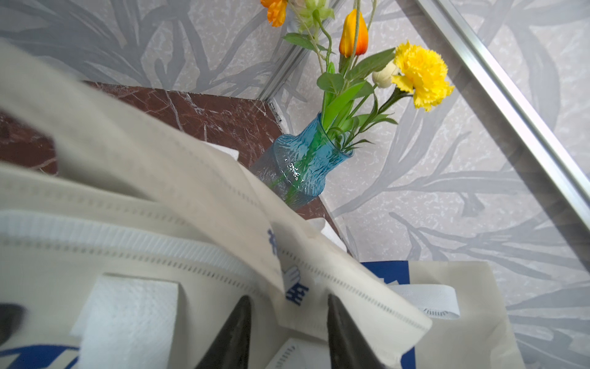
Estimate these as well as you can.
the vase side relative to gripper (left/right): right
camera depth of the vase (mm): 342
